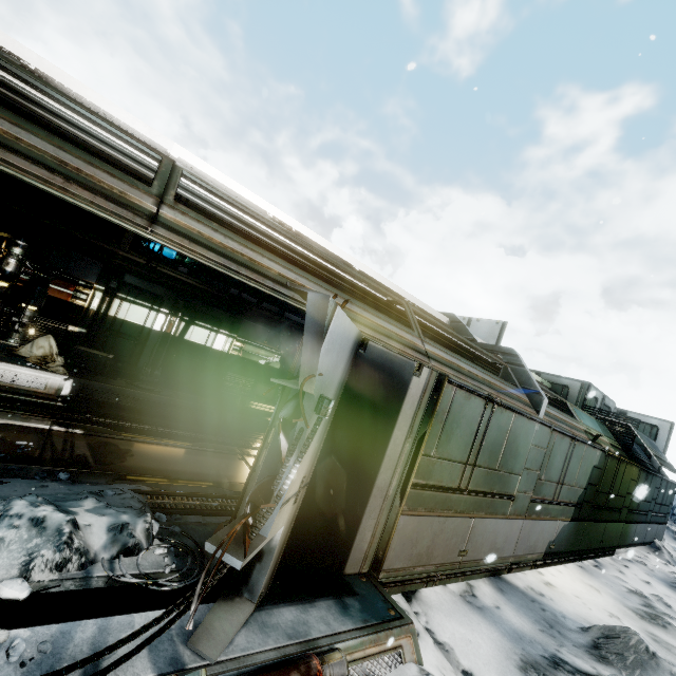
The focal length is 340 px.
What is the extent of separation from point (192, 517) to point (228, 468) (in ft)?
6.83

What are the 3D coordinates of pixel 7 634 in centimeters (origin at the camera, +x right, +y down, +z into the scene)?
(-206, 185, 211)

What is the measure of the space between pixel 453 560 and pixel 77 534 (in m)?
4.85

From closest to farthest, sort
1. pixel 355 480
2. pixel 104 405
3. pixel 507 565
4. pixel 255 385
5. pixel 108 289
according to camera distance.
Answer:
pixel 355 480 → pixel 507 565 → pixel 104 405 → pixel 108 289 → pixel 255 385

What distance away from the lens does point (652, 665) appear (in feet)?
14.1

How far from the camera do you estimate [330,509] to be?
12.3 feet

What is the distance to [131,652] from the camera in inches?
84.4

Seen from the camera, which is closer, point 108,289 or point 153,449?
point 153,449

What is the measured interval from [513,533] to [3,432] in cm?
865

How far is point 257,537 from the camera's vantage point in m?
2.56

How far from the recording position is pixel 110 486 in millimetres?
4805

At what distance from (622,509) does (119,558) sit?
43.0ft

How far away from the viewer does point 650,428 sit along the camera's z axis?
14375mm

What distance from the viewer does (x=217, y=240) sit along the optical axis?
3031 millimetres

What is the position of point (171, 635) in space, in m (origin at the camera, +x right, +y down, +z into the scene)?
(-1.24, 2.22, 2.53)

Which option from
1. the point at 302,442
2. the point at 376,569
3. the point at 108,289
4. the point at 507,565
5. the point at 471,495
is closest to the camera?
the point at 302,442

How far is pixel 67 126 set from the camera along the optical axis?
3395mm

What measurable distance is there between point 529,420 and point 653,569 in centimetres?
972

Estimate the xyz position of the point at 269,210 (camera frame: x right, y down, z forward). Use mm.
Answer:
(-1190, -2223, 5902)

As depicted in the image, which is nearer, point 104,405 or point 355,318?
point 355,318

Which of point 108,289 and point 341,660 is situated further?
point 108,289

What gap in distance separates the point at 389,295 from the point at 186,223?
120 inches

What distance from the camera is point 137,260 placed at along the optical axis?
837cm
